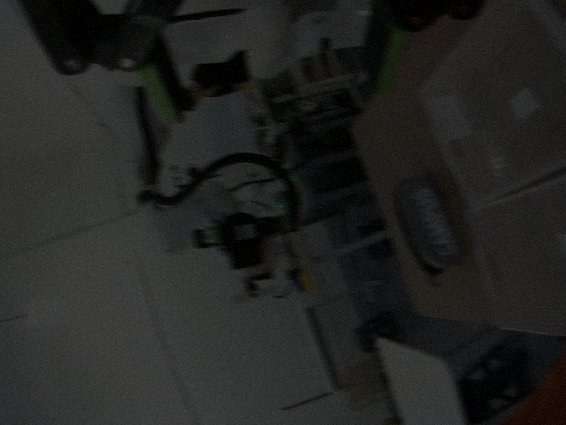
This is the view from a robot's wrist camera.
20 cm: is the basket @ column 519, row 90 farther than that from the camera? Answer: Yes.
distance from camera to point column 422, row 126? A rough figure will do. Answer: It's roughly 67 cm from the lens.
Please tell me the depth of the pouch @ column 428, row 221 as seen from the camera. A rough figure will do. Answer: Close to 68 cm.
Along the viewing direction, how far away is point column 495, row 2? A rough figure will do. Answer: Close to 30 cm.
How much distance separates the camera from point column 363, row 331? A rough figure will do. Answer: It's about 335 cm away.
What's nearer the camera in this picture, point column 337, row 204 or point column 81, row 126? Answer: Point column 337, row 204, by the look of it.
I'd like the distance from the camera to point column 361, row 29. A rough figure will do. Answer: 81 cm from the camera.
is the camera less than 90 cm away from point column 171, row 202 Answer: Yes.
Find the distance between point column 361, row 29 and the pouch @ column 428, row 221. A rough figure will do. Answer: Somewhere around 53 cm.
